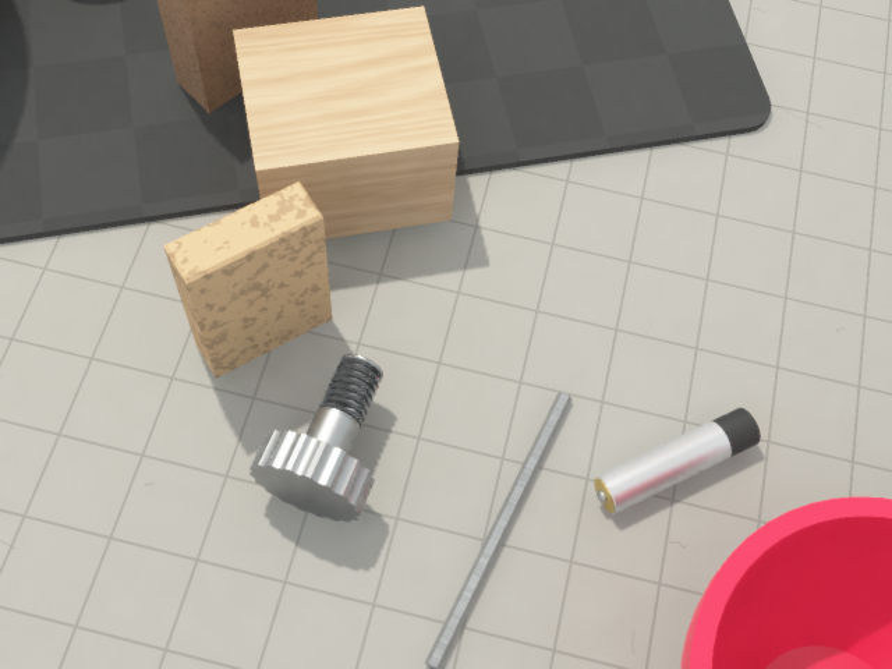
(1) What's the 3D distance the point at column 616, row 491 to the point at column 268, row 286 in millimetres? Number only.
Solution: 99
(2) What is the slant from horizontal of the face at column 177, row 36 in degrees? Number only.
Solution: 90
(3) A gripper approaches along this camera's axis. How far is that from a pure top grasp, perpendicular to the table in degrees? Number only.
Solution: 27
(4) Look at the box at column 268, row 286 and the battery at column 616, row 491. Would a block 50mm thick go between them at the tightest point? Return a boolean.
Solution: True
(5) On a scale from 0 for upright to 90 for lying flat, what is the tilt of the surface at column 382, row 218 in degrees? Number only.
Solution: 0
